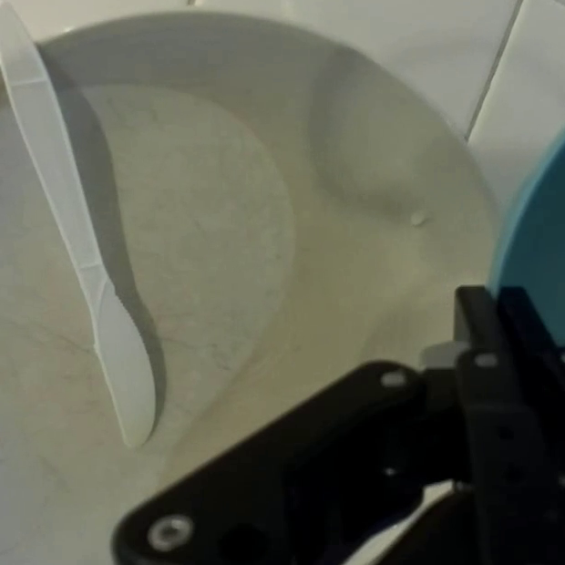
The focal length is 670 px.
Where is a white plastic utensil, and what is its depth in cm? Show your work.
Location: (118, 344)
Opposite edges: (2, 1), (148, 435)
Size in pixels = √((148 − 2)² + (435 − 1)²) = 458 px
Actual size ≈ 15.2 cm
Distance = focal length × actual size / size in pixels = 670 × 15.2 / 458 = 22.2 cm
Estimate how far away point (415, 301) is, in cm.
25.9
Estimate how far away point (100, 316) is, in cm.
22.4
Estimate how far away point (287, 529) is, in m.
0.089
